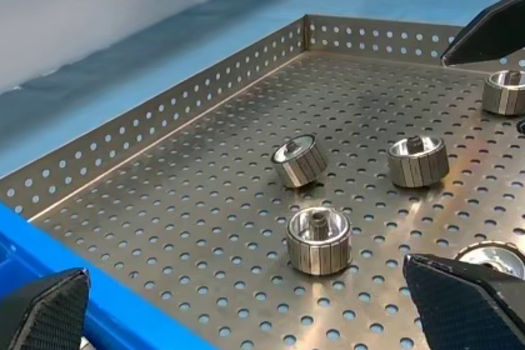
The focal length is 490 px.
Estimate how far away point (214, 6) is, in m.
0.777
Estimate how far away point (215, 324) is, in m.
0.272
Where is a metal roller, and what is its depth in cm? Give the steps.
Pixel: (416, 158)
Opposite edges: (388, 164), (447, 159)
Size in the image = sqrt((447 - 388)**2 + (164 - 159)**2) = 59 px
Real size ~ 3.7 cm
Depth = focal length * real size / size in the image = 490 * 3.7 / 59 = 30.7 cm
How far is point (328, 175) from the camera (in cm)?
36.6
